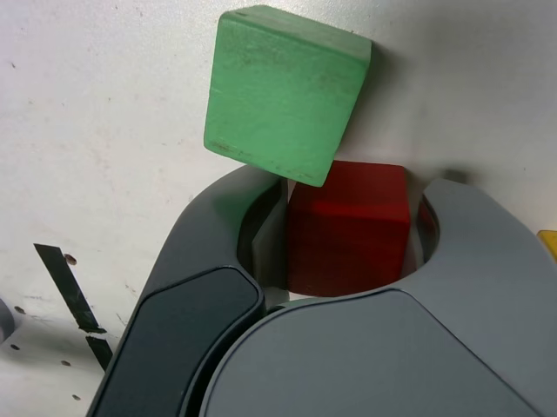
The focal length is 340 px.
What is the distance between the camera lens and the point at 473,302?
61mm

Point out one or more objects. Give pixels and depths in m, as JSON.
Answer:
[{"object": "red cube", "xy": [351, 228], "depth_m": 0.109}, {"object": "green cube", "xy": [283, 92], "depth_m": 0.089}]

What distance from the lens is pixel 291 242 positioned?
4.58 inches

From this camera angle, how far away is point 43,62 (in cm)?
14.2

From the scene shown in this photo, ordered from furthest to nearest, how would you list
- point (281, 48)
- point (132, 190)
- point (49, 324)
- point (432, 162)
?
point (49, 324) > point (132, 190) > point (432, 162) > point (281, 48)

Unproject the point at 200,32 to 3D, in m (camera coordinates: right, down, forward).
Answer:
(-0.027, -0.064, 0.122)

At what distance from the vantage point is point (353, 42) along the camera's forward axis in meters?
0.098

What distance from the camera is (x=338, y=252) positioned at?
0.114 metres

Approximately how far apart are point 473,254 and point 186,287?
6.2 centimetres

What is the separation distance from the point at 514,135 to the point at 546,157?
1.5cm

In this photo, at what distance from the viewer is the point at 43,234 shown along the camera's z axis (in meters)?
0.208

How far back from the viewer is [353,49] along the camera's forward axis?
0.089 metres

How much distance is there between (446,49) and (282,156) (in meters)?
0.065

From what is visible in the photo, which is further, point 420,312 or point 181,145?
point 181,145

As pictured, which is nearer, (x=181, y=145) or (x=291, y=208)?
(x=291, y=208)

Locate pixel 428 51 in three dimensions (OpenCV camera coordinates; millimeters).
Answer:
(50, -51, 110)

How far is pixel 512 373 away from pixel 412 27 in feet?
0.330

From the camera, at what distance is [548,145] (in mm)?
118
